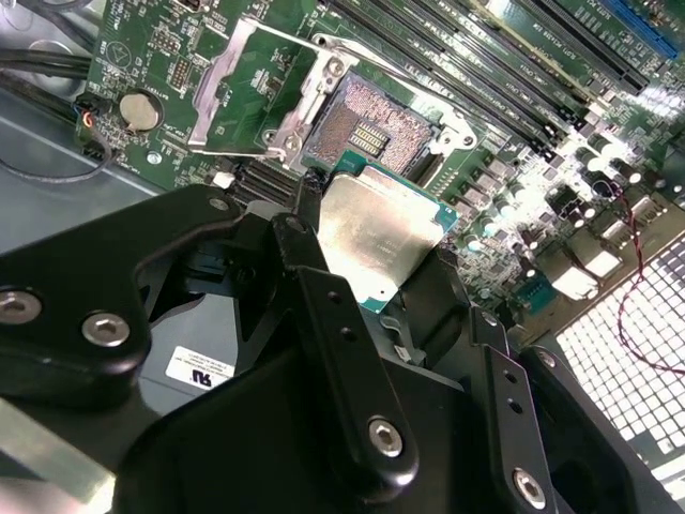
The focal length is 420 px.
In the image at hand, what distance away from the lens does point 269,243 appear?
0.355ft

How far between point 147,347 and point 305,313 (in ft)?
0.10

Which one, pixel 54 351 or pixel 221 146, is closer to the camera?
pixel 54 351

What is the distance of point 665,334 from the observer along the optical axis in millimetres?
210

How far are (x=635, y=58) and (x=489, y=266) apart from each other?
137mm

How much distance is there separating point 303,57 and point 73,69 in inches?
4.96

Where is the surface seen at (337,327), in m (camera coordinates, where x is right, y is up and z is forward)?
(-0.001, -0.014, 0.080)

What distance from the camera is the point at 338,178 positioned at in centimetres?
13.3

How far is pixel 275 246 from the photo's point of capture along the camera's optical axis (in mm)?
103

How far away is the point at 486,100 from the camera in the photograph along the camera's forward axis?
0.22m

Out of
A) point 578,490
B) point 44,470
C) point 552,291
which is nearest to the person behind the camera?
point 44,470

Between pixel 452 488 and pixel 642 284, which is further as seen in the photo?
pixel 642 284

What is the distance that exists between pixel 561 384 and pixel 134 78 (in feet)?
0.77

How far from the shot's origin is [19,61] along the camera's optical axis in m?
0.22

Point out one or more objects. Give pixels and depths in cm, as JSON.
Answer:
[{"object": "cpu cover", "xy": [249, 91], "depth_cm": 22.1}]

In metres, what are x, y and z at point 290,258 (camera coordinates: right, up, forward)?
(-0.012, -0.001, 0.098)

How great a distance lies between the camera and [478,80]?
213 millimetres

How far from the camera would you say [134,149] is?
0.789ft
